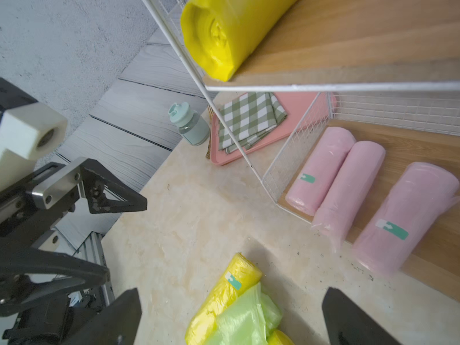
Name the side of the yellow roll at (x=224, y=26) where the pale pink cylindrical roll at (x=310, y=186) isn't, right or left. Left
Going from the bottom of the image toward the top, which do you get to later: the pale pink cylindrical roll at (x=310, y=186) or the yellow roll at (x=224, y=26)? The yellow roll
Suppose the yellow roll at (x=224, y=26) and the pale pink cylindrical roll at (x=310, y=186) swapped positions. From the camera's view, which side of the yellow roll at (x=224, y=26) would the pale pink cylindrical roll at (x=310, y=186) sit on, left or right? Left
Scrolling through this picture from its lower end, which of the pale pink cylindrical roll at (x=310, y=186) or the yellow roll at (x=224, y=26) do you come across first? The pale pink cylindrical roll
